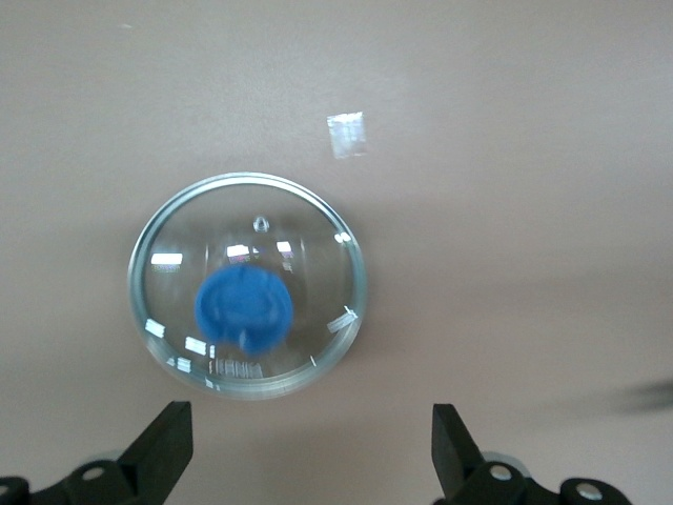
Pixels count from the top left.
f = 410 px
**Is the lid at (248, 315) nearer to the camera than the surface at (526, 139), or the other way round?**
the lid at (248, 315)

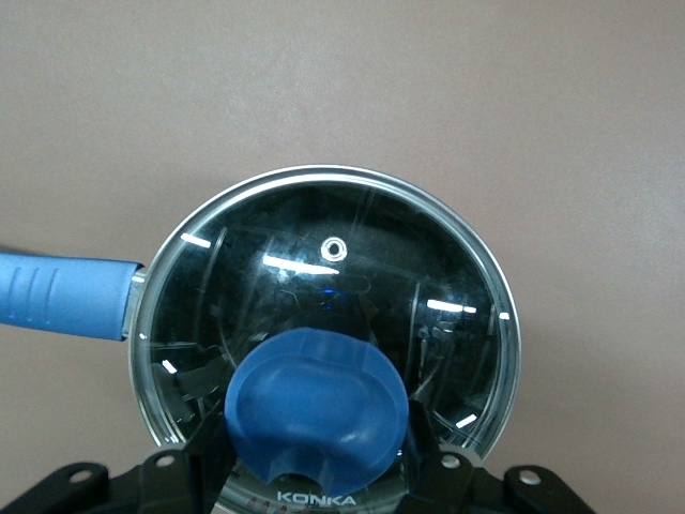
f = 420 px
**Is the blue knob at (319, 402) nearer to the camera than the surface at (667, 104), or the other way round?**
the blue knob at (319, 402)

